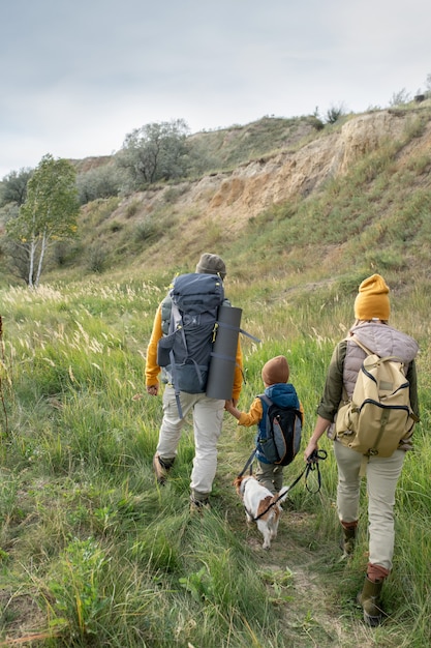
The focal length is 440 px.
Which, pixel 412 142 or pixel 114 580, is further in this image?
pixel 412 142

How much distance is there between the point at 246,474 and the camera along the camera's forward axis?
391cm

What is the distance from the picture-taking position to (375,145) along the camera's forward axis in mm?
16766

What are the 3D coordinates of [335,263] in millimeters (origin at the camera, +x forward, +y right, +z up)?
(13008, 3525, 1778)

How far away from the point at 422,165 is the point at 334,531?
1378cm

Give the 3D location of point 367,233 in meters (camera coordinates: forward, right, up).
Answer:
(13.06, 4.49, 2.67)

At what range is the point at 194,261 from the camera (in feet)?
66.3

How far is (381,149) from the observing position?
16.0 metres

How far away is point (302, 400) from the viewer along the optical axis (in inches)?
195

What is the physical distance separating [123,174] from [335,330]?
30.8 metres

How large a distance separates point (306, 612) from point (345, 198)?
15243 mm

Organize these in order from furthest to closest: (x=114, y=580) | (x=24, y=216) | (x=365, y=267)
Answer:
(x=24, y=216) → (x=365, y=267) → (x=114, y=580)

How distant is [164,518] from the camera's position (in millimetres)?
3047

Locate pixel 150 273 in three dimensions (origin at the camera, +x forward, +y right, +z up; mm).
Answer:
(18219, -2681, 2064)

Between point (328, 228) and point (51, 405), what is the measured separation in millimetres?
12503

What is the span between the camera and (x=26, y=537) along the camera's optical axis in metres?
2.62

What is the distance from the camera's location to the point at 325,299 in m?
9.41

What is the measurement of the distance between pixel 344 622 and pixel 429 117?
57.9ft

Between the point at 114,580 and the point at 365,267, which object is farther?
the point at 365,267

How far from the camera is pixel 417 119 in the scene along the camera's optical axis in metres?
16.0

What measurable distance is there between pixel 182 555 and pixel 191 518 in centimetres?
43

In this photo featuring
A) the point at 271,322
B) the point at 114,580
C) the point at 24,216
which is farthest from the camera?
the point at 24,216

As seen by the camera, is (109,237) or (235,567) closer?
(235,567)
